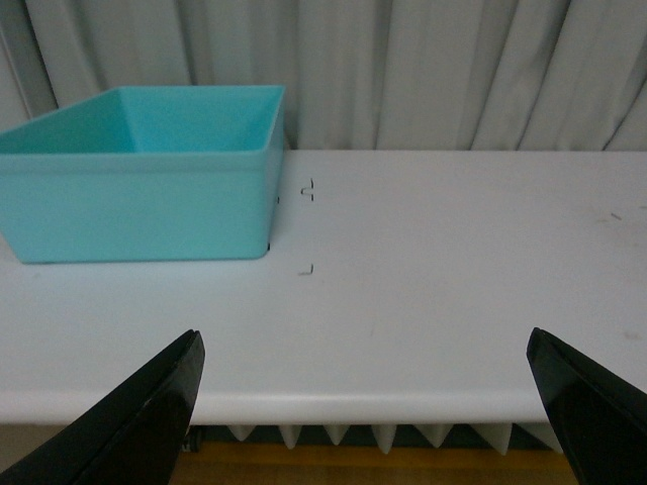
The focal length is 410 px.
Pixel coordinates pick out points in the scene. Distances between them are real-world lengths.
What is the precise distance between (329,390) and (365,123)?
0.438m

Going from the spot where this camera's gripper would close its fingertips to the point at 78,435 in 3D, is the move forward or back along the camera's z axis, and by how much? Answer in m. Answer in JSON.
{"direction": "back", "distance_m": 0.037}

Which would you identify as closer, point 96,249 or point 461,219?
point 96,249

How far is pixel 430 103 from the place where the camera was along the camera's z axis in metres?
0.582

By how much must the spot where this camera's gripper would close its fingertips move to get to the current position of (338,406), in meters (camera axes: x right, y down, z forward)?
(0.001, 0.086, 0.170)

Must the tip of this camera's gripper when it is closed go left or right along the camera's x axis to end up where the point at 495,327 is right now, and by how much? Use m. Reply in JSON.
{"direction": "right", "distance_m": 0.133}

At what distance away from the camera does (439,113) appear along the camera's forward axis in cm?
59.0

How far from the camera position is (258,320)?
33.3 cm

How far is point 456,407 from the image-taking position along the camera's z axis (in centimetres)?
27.2

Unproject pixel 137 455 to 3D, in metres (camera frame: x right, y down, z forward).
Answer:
(-0.033, 0.037, 0.071)

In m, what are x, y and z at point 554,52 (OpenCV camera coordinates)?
(0.320, -0.272, 0.553)

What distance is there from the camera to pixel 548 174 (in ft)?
1.999

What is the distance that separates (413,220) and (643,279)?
0.773 ft

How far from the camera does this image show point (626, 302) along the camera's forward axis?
362 millimetres

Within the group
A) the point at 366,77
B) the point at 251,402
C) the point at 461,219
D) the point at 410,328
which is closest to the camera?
the point at 251,402

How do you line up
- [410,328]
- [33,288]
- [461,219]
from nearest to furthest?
1. [410,328]
2. [33,288]
3. [461,219]

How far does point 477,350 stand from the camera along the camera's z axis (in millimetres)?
307

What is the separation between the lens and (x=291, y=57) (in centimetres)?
56.4

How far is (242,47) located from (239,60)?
16mm

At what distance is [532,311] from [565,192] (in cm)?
28.9

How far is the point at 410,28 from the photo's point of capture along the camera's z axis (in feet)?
1.738

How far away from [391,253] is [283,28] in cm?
34.7

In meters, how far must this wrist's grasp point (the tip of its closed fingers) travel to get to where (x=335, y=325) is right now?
0.230

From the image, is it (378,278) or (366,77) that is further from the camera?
(366,77)

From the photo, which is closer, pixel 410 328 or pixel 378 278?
pixel 410 328

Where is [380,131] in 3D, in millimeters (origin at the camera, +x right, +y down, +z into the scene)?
(87, -177, 611)

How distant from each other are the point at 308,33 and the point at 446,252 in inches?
13.58
